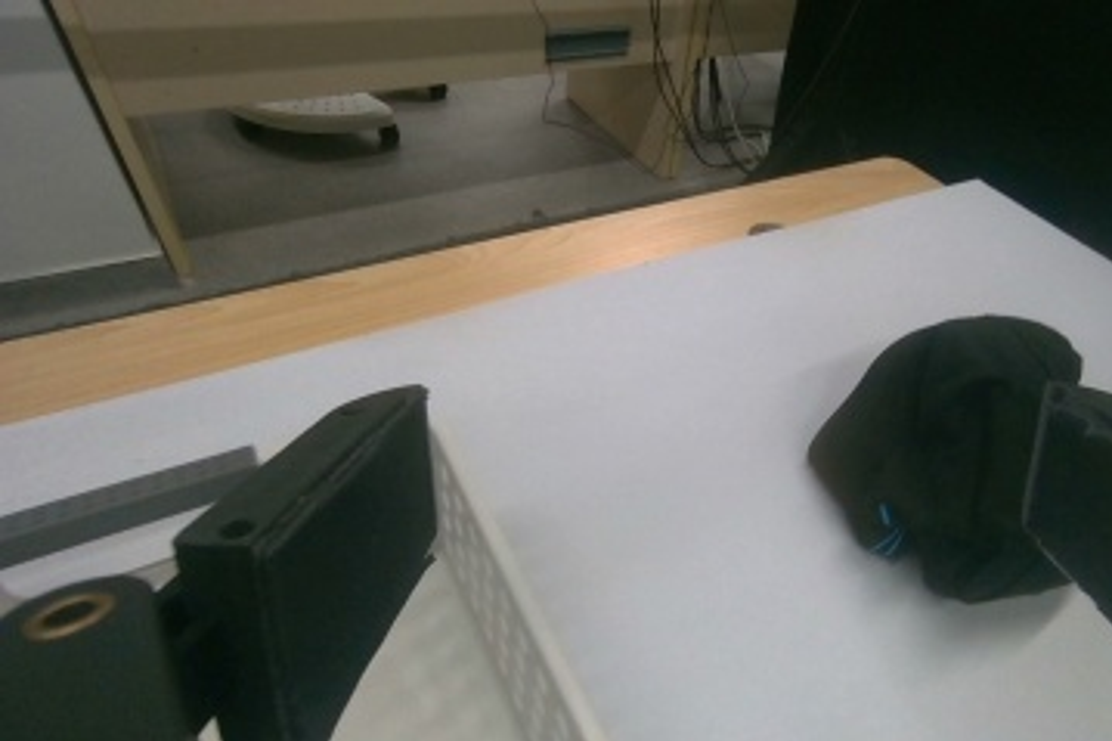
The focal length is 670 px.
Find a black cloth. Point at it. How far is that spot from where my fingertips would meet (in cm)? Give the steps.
Where the fingertips would meet: at (714, 417), depth ≈ 11.4 cm
Black cloth: at (946, 444), depth ≈ 30.9 cm
Ahead = object depth − fingertip depth = 30.9 − 11.4 = 19.5 cm
Right of the fingertips ≈ 12.3 cm
Down from the fingertips ≈ 2.6 cm
Distance = √(ahead² + right² + down²) = √(19.5² + 12.3² + 2.6²) = 23.2 cm
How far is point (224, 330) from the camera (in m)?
0.421
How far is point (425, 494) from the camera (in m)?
0.091
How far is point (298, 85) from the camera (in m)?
1.234
